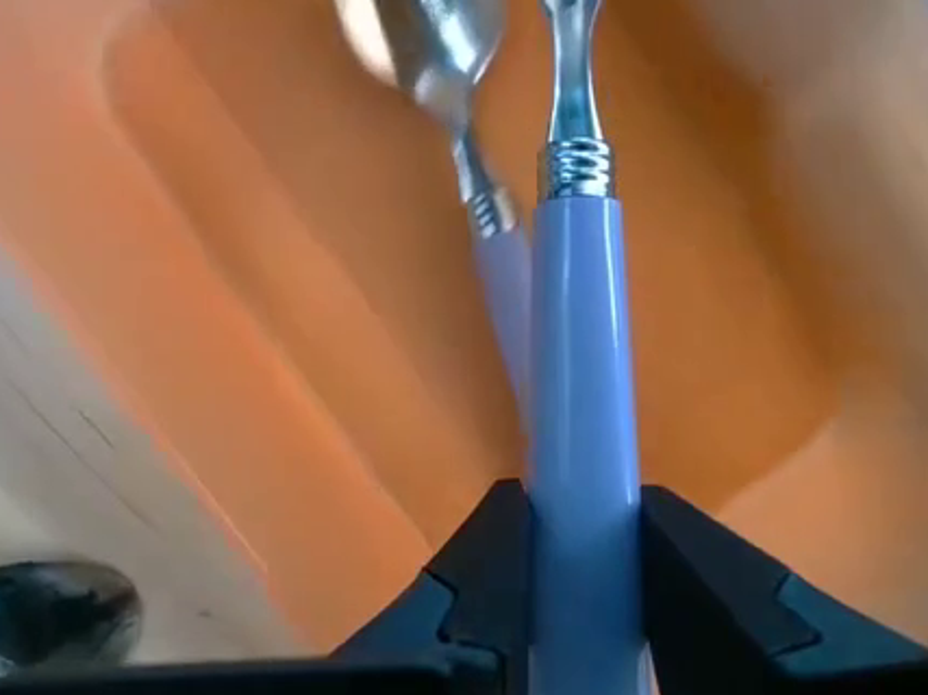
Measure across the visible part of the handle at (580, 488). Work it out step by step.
Real span ≈ 1.4 cm
Endpoints: (531, 490), (638, 487)
Span in the image = √((638 - 531)² + (490 - 487)²) = 107 px
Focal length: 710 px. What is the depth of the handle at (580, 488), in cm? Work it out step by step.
Depth = focal length × real span / span in the image = 710 × 1.4 / 107 = 9.3 cm
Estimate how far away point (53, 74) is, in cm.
14.7
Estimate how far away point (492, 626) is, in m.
0.063
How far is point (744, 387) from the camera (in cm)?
17.2
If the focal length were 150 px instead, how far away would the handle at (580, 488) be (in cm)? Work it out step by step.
Depth = focal length × real span / span in the image = 150 × 1.4 / 107 = 2.0 cm
